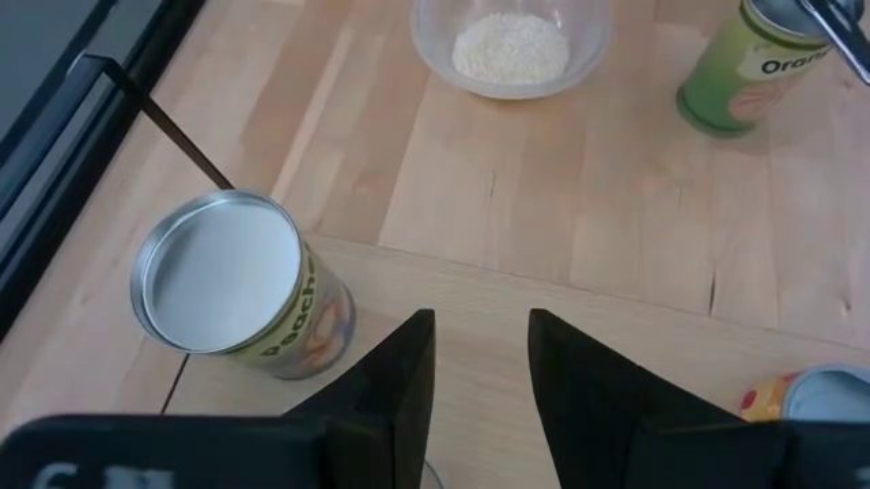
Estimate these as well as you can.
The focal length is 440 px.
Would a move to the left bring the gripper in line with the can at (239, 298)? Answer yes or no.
yes
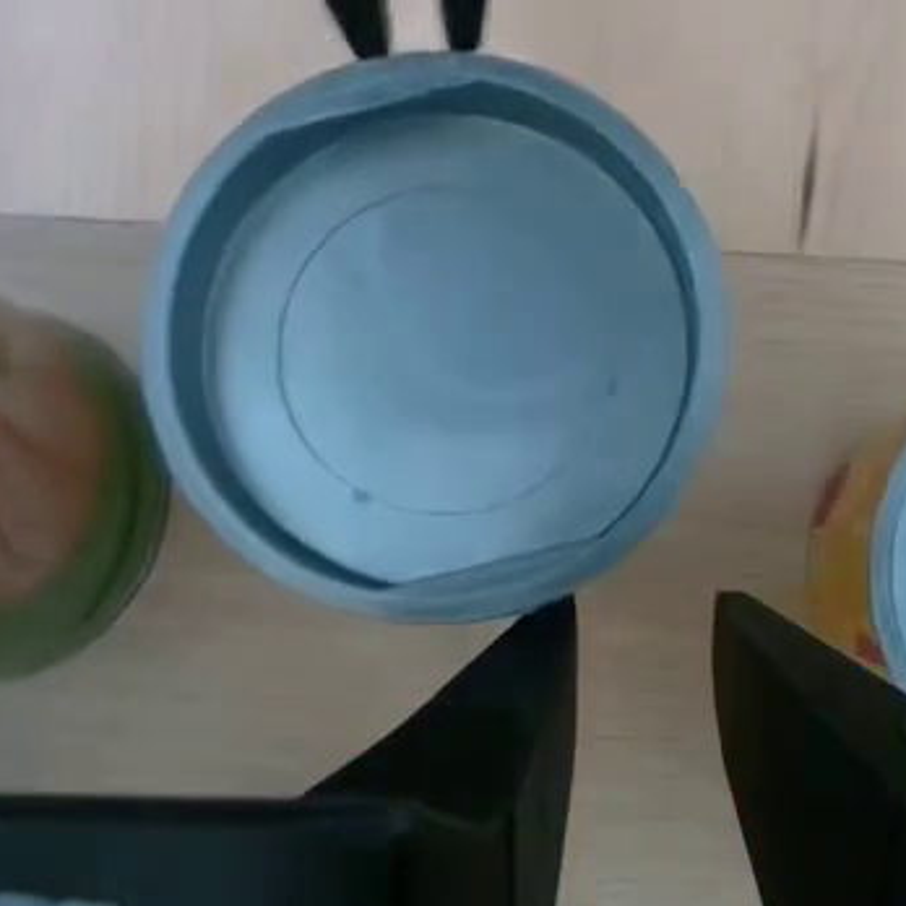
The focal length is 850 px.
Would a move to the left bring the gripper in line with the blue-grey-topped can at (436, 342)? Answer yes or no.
yes
